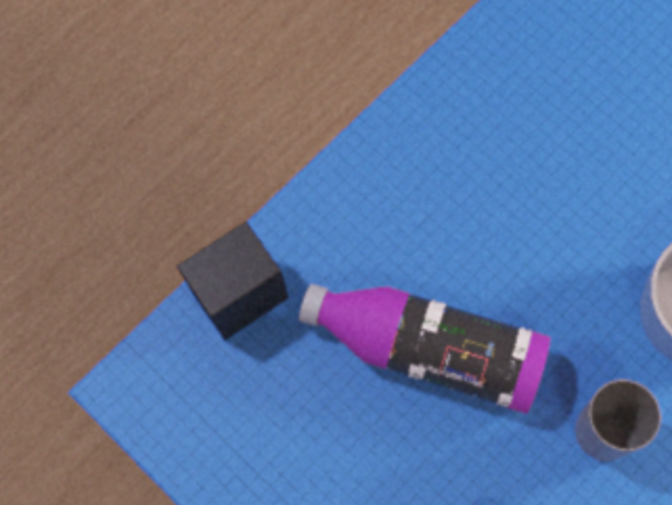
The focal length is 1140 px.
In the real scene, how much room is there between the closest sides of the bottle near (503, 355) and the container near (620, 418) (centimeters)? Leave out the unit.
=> 3.7
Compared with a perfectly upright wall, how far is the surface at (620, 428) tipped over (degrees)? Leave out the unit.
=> 89
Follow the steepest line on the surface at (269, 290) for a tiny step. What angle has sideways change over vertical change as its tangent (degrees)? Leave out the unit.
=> 1
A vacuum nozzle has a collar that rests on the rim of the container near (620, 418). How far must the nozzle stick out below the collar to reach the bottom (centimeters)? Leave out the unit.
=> 6.8
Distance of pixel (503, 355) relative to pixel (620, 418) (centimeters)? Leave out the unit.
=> 11.2
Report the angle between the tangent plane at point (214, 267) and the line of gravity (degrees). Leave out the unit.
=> 90
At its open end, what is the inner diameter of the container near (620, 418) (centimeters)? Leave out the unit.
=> 4.7
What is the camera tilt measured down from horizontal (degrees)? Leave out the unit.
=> 72
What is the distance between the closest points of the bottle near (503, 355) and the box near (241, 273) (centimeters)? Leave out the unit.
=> 1.8
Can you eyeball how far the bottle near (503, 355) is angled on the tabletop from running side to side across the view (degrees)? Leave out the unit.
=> 18
